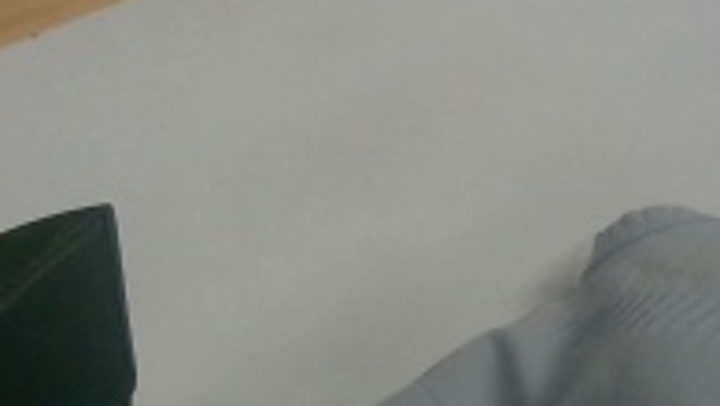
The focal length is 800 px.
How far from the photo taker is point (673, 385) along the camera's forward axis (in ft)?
0.614

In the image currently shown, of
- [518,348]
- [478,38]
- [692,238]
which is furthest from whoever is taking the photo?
[478,38]

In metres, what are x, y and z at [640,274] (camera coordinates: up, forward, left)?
(-0.021, 0.228, -0.083)

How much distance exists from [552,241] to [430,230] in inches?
1.94

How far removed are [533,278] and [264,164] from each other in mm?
120

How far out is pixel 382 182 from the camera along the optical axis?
33.5 centimetres

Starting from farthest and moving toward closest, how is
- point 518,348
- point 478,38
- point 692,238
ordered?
point 478,38
point 518,348
point 692,238

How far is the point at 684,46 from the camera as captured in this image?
0.398 meters

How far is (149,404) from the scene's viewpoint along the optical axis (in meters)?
0.271

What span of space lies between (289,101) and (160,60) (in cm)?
6.4

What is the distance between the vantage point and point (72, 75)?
1.209 feet

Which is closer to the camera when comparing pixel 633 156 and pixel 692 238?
pixel 692 238

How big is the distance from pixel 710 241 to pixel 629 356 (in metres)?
0.054

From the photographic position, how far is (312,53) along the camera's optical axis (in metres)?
0.384

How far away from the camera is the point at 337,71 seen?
0.376m

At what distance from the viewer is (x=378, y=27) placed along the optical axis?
1.305ft

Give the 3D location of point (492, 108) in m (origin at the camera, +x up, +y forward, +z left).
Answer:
(0.043, 0.364, -0.062)

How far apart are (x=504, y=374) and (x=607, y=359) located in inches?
2.36

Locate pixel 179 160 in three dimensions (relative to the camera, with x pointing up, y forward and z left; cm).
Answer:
(1.7, 34.0, 7.3)

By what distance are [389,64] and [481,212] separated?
0.095 meters

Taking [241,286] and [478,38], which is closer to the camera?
[241,286]

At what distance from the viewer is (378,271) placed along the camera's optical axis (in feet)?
1.008

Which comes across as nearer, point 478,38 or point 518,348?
point 518,348
